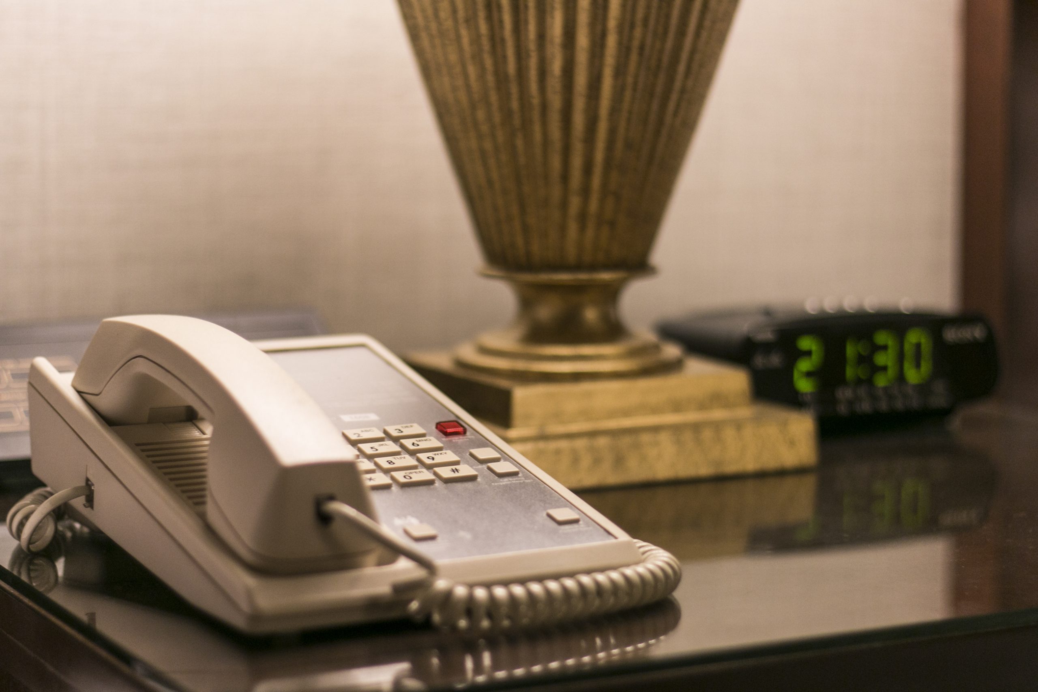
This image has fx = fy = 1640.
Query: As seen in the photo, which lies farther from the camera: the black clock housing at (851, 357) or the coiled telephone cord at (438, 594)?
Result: It would be the black clock housing.
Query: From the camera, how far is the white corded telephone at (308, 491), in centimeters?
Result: Around 51.0 centimeters.
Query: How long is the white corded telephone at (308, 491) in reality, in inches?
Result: Estimated 8.9 inches.
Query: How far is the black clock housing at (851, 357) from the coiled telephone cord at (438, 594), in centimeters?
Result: Somewhere around 43.2 centimeters.
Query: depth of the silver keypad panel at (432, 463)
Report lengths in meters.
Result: About 0.603 meters.
